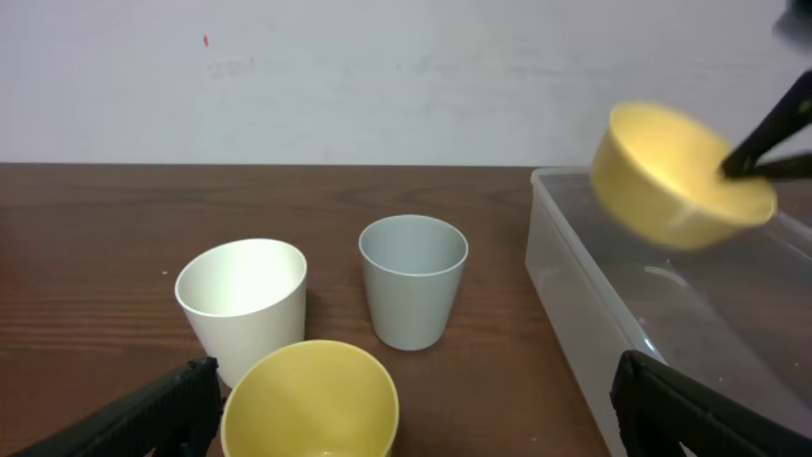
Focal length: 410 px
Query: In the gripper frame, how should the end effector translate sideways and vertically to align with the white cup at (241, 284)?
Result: To center the white cup at (241, 284) on the tool axis, the gripper moves 0.119 metres left and 0.092 metres down.
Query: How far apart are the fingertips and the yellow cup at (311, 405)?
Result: The fingertips are 0.155 metres from the yellow cup at (311, 405).
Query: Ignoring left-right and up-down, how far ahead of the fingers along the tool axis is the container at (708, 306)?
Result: About 0.233 metres.
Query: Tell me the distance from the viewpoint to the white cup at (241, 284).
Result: About 0.293 metres from the camera.
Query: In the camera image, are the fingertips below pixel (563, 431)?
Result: Nope.
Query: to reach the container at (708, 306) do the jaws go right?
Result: Yep.
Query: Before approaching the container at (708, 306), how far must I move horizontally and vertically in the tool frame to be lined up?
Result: The sideways and vertical offset from the gripper's axis to the container at (708, 306) is 0.273 metres right and 0.154 metres down.
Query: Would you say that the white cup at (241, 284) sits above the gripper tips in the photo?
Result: Yep.
